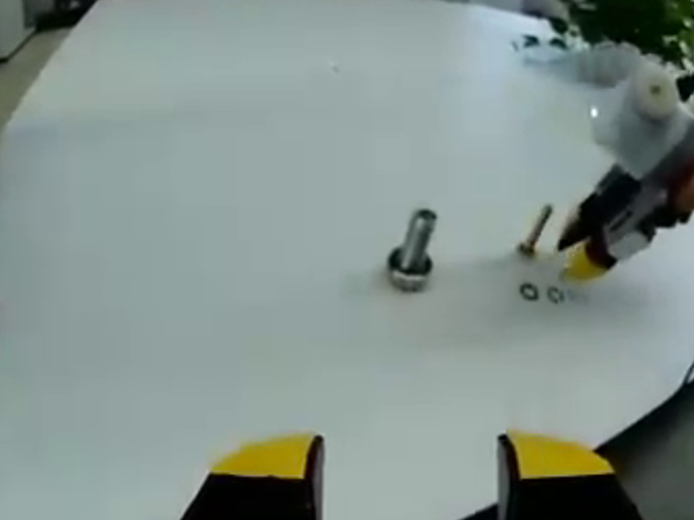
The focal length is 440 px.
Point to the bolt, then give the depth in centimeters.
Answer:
(538,230), 36.6 centimeters

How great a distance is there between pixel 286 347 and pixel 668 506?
1.013 feet

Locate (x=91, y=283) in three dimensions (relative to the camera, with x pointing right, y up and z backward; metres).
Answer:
(-0.205, -0.020, -0.307)

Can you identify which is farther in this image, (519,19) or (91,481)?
(519,19)

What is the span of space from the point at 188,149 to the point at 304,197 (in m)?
0.14

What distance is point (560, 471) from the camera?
0.263 ft

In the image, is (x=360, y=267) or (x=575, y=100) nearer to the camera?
(x=360, y=267)

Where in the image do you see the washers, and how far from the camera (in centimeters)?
(531,291), 36.0 centimeters

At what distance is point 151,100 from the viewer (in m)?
0.50

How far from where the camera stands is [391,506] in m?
0.23

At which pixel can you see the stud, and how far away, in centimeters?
(414,246), 32.2 centimeters

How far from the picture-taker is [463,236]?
39.9 centimetres

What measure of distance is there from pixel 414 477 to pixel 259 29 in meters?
0.75

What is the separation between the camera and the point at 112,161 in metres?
0.41

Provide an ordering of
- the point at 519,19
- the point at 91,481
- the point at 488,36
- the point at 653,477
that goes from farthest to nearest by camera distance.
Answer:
the point at 519,19
the point at 488,36
the point at 653,477
the point at 91,481

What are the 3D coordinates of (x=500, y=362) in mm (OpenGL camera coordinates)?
(114, -78, -308)

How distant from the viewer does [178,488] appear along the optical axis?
0.22 meters

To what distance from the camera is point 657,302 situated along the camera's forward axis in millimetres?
371

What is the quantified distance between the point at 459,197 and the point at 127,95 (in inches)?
17.55

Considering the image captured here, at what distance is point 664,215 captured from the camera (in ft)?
0.89
